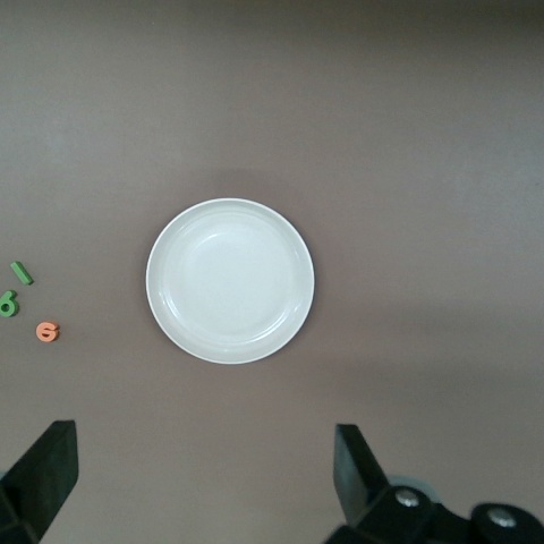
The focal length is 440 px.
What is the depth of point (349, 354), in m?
0.55
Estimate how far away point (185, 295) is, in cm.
54.1
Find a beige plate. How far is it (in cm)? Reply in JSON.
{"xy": [229, 281], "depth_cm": 53.7}
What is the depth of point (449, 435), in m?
0.55
